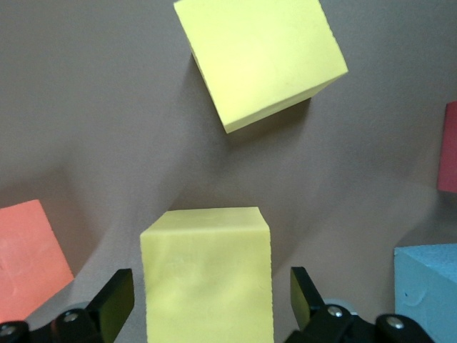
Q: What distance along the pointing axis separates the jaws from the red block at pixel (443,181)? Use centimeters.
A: 2.2 cm
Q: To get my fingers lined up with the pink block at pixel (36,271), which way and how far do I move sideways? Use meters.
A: left 0.106 m
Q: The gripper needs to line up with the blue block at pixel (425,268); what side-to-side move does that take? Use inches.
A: right 5.0 in
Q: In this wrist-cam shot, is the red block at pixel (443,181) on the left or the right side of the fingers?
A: right
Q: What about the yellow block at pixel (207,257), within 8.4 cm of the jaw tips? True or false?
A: true
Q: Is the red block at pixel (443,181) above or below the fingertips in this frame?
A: above
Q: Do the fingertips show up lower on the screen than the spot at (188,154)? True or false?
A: true
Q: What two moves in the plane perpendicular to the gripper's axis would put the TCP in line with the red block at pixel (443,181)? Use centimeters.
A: right 15.3 cm, up 5.1 cm
